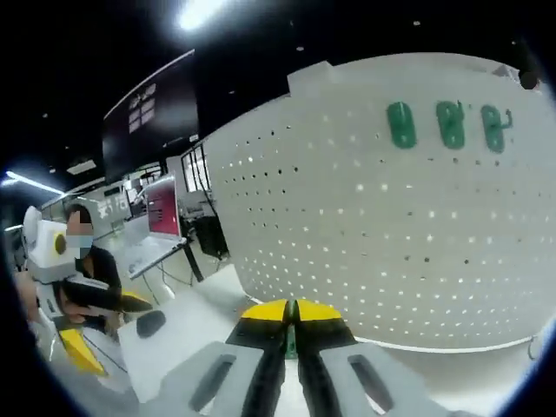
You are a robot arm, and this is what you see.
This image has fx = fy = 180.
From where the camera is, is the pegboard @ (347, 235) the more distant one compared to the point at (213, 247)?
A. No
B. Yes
A.
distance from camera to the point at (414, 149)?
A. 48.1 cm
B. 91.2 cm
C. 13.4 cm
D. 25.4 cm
C.
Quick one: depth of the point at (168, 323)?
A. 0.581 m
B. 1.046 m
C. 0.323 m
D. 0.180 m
C.
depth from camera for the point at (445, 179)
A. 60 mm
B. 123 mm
B.
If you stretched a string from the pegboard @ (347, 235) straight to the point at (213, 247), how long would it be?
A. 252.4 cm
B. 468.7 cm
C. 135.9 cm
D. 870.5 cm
A.
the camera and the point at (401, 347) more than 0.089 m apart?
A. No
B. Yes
B.
